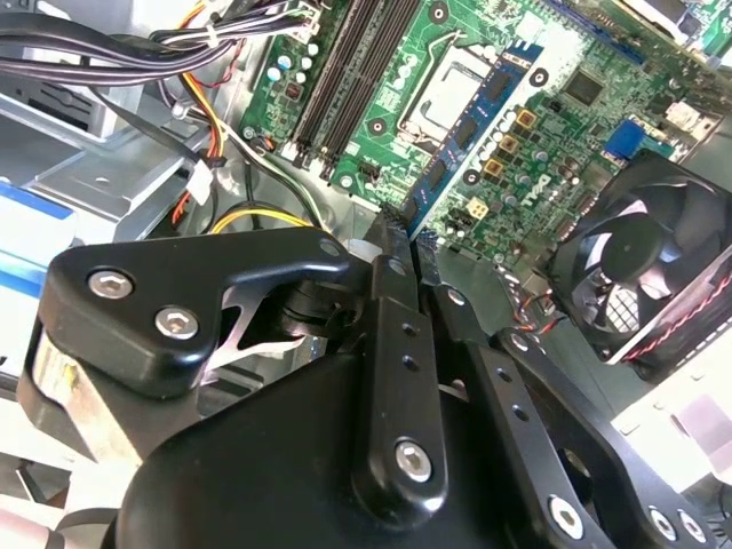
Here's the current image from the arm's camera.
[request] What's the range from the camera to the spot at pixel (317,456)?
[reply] Close to 0.065 m.
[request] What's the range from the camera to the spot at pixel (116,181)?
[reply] Close to 0.194 m.
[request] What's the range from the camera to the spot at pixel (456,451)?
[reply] Close to 0.078 m.
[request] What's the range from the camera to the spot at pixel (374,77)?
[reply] Close to 0.277 m.
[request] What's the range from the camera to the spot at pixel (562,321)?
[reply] Close to 0.298 m.
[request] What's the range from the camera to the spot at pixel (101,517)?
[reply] Close to 0.387 m.
